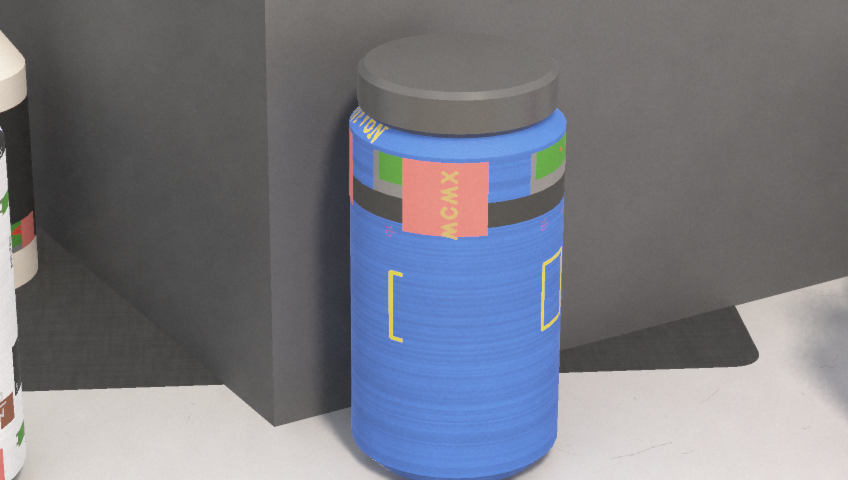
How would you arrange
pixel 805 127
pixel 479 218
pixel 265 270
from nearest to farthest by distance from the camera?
1. pixel 479 218
2. pixel 265 270
3. pixel 805 127

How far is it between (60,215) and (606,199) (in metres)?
0.235

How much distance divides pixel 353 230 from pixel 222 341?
0.099 metres

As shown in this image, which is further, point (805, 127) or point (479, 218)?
point (805, 127)

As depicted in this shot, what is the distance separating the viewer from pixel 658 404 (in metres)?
0.827

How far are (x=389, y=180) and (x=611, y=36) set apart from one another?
0.446ft

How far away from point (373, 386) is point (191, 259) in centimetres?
11.1

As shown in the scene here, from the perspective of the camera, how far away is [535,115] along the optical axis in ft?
2.393

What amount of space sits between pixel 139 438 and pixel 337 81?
0.463ft

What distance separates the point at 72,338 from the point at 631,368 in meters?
0.208

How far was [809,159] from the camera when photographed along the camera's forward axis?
90.0cm

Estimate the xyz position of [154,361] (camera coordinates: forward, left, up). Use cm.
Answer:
(85.6, 9.9, -4.4)

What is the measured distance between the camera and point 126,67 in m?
0.860

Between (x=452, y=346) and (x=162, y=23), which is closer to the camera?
(x=452, y=346)

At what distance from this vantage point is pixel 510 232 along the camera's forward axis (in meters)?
0.734

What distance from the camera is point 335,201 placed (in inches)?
31.15

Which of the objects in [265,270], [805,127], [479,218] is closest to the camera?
[479,218]

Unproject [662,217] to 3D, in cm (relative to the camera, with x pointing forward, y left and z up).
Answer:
(87.1, -8.9, 0.8)

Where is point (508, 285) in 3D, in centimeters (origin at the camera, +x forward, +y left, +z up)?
(74.1, -2.7, -1.4)

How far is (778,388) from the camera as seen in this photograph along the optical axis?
0.839 metres

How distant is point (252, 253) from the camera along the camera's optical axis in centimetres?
79.7

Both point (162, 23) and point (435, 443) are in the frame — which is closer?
point (435, 443)

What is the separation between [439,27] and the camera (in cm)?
79.0
